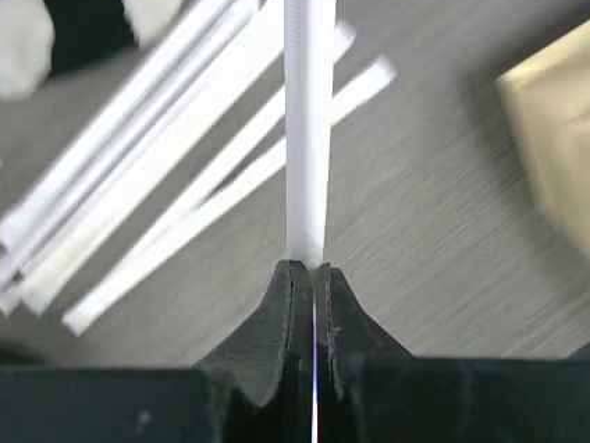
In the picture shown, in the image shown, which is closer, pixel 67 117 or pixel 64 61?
pixel 64 61

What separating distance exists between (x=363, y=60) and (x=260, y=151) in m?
0.08

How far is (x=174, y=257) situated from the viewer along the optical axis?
0.33m

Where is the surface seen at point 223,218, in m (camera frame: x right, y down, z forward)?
(-0.042, -0.002, 0.329)

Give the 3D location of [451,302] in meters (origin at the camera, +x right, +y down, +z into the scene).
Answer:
(0.099, 0.052, 0.343)

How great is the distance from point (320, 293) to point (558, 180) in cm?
21.4

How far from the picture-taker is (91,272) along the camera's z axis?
33.3 cm

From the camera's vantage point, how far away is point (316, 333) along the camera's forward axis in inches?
3.77

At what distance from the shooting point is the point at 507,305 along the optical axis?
13.55 inches

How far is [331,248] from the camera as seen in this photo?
335mm

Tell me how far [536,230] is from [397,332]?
10.8 centimetres

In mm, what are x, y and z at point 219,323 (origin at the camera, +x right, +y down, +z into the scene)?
(-46, 63, 343)

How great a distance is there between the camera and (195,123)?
0.31 m

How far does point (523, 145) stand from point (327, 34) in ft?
0.81

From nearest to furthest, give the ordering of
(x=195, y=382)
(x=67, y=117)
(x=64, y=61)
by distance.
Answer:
(x=195, y=382) < (x=64, y=61) < (x=67, y=117)

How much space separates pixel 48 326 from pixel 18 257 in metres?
0.05

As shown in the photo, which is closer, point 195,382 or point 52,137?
point 195,382

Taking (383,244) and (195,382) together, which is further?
(383,244)

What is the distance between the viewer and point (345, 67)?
311mm

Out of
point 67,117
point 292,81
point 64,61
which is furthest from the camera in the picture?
point 67,117

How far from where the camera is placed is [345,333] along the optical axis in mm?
93

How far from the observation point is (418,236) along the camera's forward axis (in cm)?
33.4
